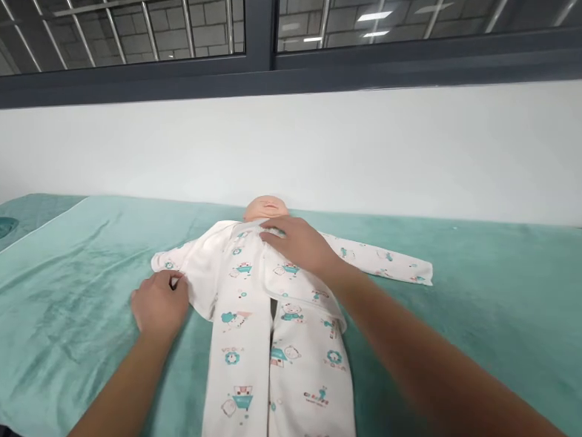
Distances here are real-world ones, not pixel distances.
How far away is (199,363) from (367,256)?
0.35 meters

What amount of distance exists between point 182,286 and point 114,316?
0.386 feet

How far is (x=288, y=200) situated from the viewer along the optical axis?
0.73 m

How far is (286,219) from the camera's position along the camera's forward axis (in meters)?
0.41

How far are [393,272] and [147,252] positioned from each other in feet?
1.53

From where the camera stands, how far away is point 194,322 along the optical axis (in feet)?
1.14

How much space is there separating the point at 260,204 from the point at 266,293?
0.25m

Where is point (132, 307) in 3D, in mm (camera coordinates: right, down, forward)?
(-248, 190, 334)

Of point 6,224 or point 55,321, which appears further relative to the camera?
point 6,224

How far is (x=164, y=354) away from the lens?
0.955 ft

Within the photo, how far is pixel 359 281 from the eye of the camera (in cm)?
29.1

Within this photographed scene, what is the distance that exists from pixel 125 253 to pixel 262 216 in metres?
0.31

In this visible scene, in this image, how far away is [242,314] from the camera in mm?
307

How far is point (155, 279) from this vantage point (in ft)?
1.13

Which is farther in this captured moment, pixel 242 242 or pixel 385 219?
pixel 385 219

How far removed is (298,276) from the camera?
1.133ft

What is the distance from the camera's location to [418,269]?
0.48 metres

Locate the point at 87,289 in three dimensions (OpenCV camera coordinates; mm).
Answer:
(-362, 174, 358)

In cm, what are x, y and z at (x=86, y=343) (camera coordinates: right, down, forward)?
(-28.7, 24.0, 28.8)

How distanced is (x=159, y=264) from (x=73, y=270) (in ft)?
0.62
